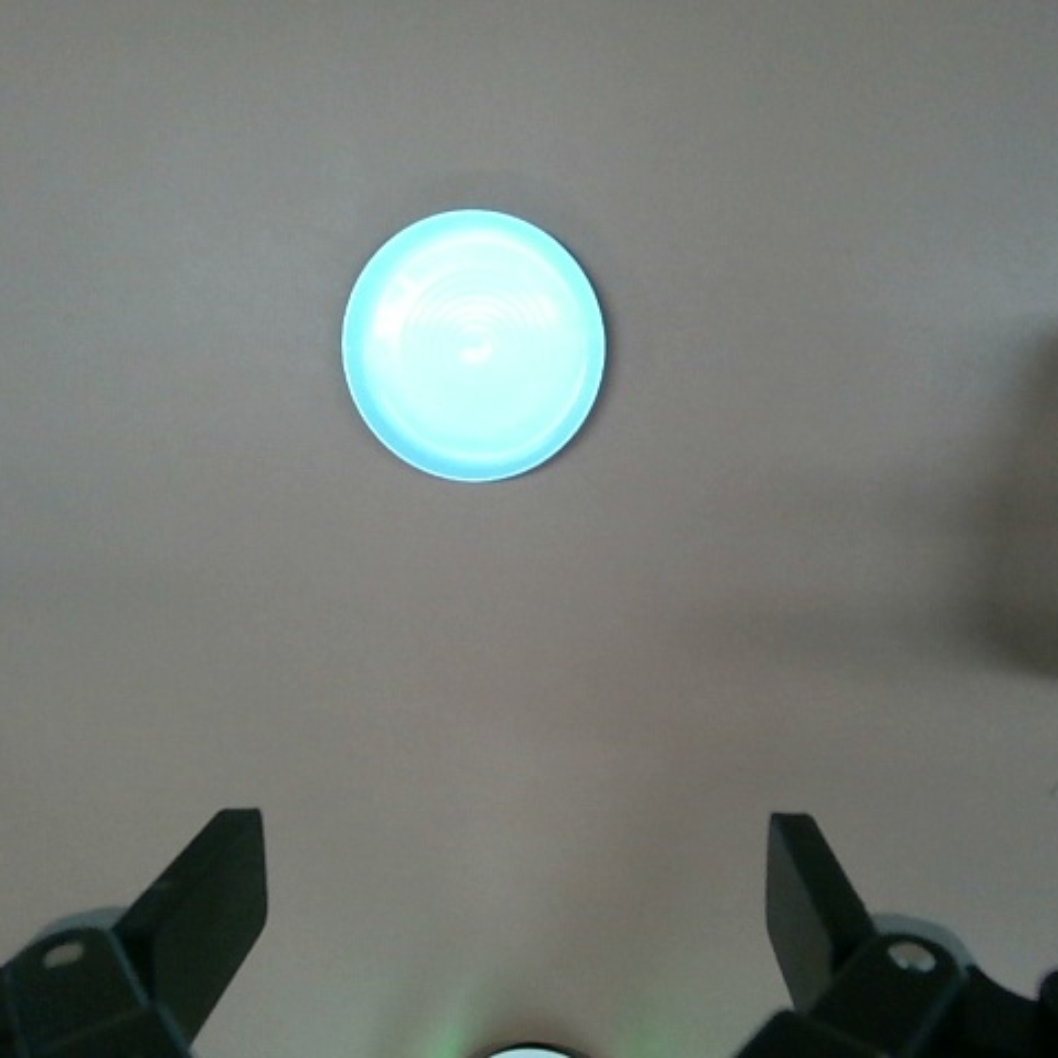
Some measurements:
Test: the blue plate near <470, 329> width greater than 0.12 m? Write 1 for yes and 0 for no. 1
